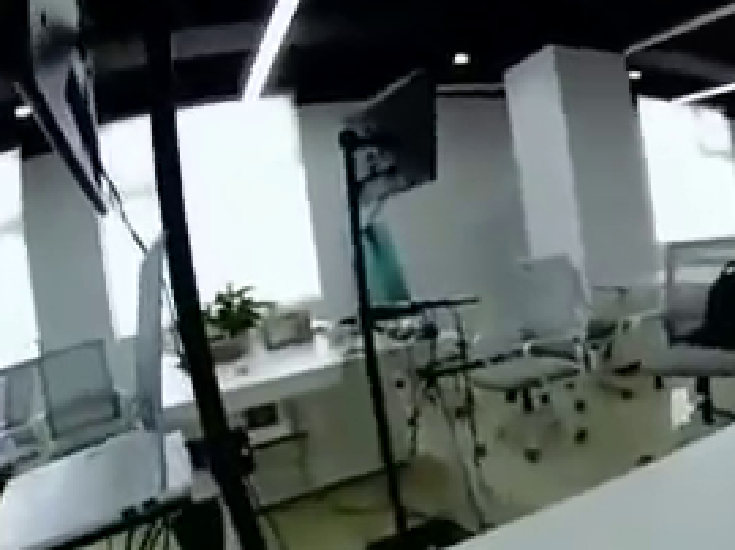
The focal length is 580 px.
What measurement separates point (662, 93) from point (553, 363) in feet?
12.13

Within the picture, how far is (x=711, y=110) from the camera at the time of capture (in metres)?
5.18

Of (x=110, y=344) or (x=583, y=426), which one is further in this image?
(x=110, y=344)

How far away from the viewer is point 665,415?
9.550 feet

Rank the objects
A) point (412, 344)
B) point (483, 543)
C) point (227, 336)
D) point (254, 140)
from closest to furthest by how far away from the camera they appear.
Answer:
point (483, 543) → point (412, 344) → point (227, 336) → point (254, 140)

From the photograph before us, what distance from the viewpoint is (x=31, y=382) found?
12.357 feet

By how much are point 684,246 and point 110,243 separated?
4093 millimetres

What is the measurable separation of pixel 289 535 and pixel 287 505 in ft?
1.25

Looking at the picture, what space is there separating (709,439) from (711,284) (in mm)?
1949

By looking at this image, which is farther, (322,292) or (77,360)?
(322,292)

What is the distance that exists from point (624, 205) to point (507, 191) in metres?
1.14

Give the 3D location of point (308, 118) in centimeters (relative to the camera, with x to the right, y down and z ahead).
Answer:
(-53.5, -135.9, 486.0)

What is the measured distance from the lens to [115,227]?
4414 mm

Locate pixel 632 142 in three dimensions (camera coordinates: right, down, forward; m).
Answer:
(2.091, -1.171, 4.308)

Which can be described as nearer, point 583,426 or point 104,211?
point 104,211

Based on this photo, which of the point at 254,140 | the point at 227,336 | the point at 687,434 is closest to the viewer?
the point at 687,434

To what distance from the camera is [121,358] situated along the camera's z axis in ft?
14.23

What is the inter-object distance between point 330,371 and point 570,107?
3.17m

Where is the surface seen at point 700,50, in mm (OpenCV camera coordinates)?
(2908, -2287, 4469)

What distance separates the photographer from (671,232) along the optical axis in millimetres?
4912

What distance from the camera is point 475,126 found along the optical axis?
5.09m

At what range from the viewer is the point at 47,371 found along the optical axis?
3.18 meters

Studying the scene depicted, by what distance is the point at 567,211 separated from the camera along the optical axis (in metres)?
4.19
